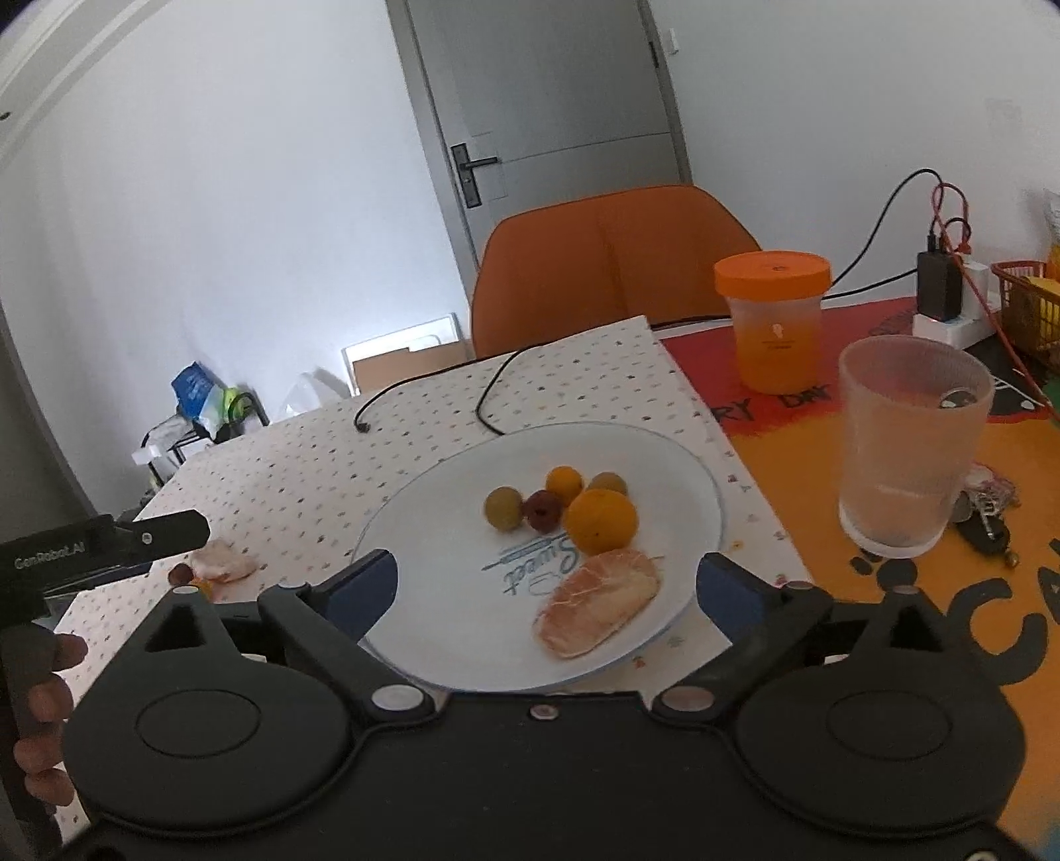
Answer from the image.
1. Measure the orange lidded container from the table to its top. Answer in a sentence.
It's 10.4 centimeters tall.
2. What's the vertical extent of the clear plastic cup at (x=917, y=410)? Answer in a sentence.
Its top is 9.9 centimeters up.
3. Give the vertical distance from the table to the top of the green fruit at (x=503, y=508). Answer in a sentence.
It reaches 3.2 centimeters.
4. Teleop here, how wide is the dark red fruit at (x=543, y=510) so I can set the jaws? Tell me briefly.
2.4 centimeters wide.
